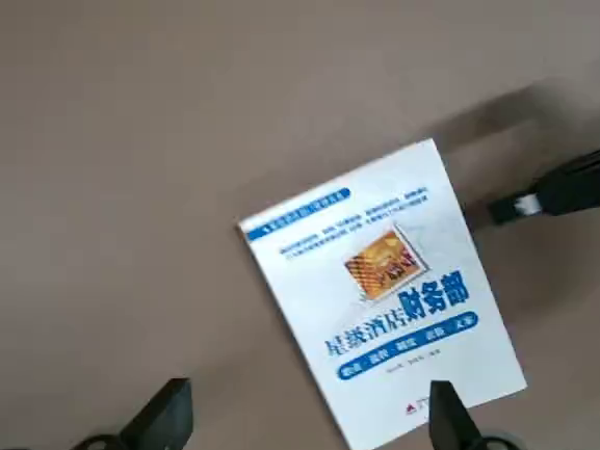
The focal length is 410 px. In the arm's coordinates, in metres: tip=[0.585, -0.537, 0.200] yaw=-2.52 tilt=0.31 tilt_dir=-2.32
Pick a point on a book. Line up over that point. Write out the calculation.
Book: pixel (391, 282)
Going straight down, the gripper lands at: (259, 299)
Offset right in the image ~ 0.109 m
Offset up in the image ~ 0.015 m
Image right, in the arm's axes = (cos(yaw), sin(yaw)) = (cos(-2.52), sin(-2.52)) = (-0.813, -0.582)
Image up, in the arm's axes = (-sin(yaw), cos(yaw)) = (0.582, -0.813)
Move = offset right * image right + offset up * image up = 0.109 * (-0.813, -0.582) + 0.015 * (0.582, -0.813) = (-0.080, -0.076) m
Goal = tip + move = (0.585, -0.537) + (-0.080, -0.076) = (0.505, -0.613) m
Distance to move = sqrt((-0.080)**2 + (-0.076)**2) = 0.110 m
Lined up before moving (within 0.02 m)? 0.110 >= 0.02, so no
